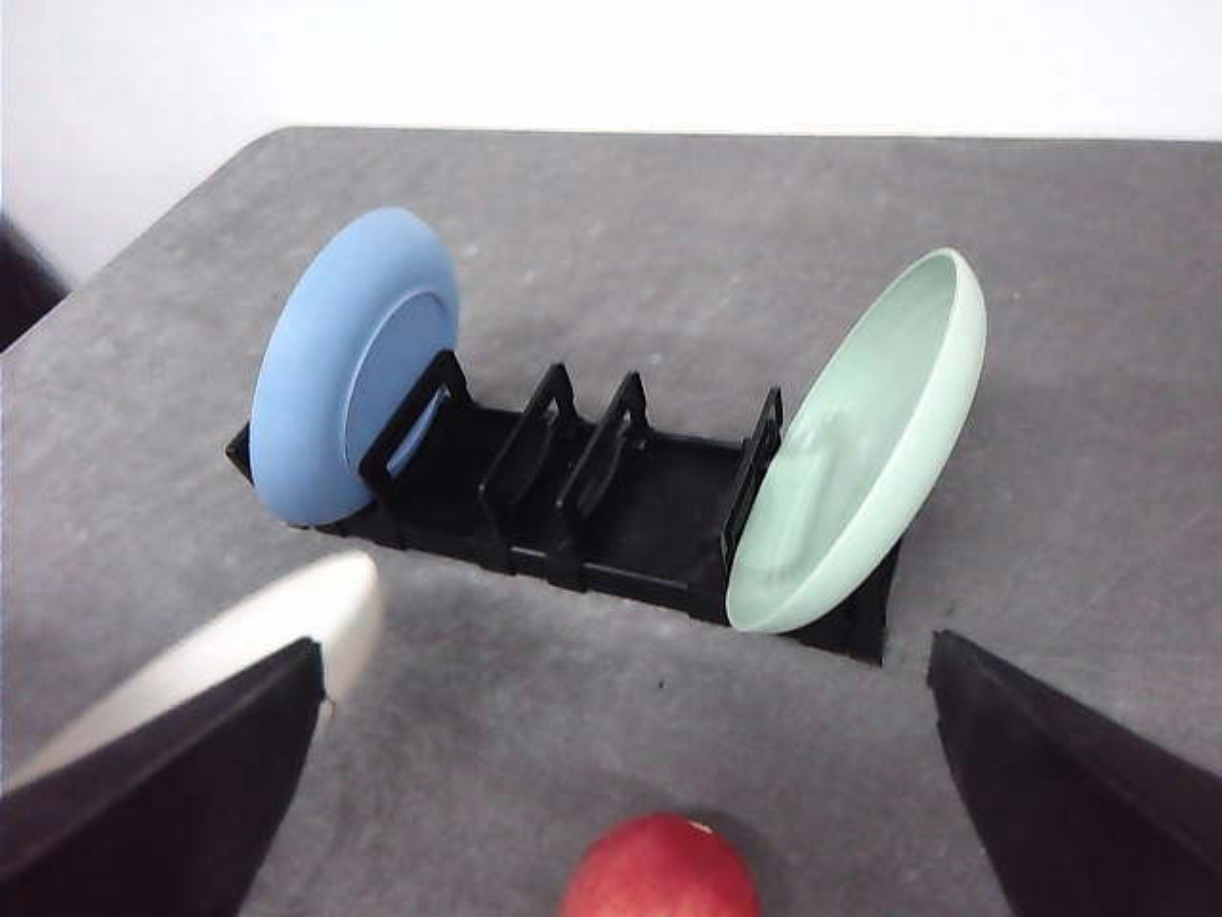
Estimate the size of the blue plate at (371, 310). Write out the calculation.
True size ≈ 18.2 cm
Edges: (271, 508), (424, 224)
Apparent size = √((424 - 271)² + (508 - 224)²) = 323 px
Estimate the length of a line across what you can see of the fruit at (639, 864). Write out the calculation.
True size ≈ 6.6 cm
Edges: (579, 864), (743, 864)
Apparent size = 743 - 579 = 164 px
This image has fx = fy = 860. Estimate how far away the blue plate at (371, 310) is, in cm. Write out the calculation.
Distance from the camera = focal length × true size / apparent size = 860 × 18.2 / 323 = 48.5 cm
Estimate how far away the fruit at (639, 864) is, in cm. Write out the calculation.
Distance from the camera = focal length × true size / apparent size = 860 × 6.6 / 164 = 34.6 cm
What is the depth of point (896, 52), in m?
0.684
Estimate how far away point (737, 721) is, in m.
0.430
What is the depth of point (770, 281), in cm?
64.3
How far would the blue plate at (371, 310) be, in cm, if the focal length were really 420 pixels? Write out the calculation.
Distance from the camera = focal length × true size / apparent size = 420 × 18.2 / 323 = 23.7 cm
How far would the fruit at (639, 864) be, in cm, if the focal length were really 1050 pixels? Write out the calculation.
Distance from the camera = focal length × true size / apparent size = 1050 × 6.6 / 164 = 42.3 cm
